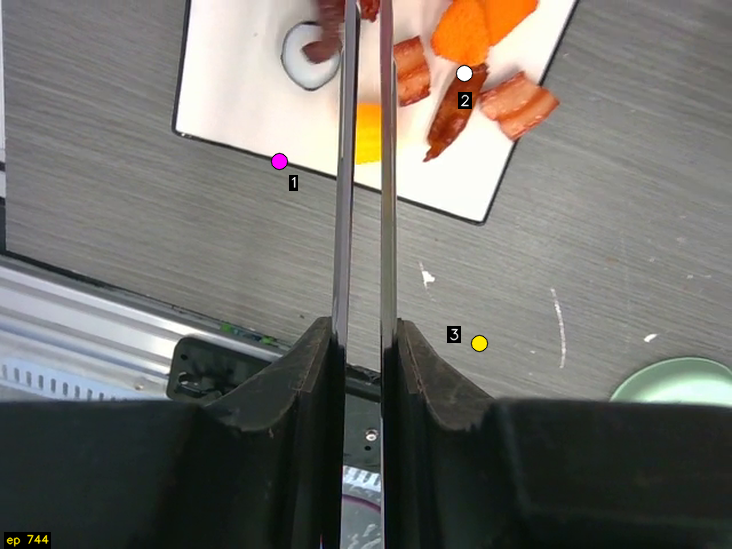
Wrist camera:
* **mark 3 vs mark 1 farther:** Mark 3.
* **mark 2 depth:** 26 cm.
